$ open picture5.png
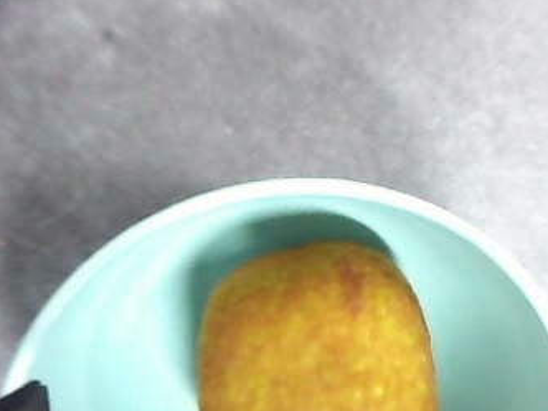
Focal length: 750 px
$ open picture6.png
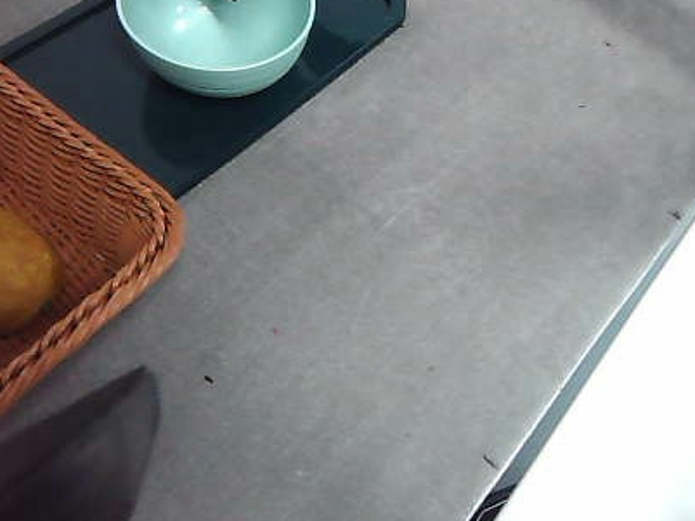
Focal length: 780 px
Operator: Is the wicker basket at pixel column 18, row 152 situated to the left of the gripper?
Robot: yes
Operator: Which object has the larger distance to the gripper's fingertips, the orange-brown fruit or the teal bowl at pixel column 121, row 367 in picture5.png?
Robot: the teal bowl
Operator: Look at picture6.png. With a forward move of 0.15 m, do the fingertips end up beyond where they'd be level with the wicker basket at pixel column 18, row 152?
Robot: no
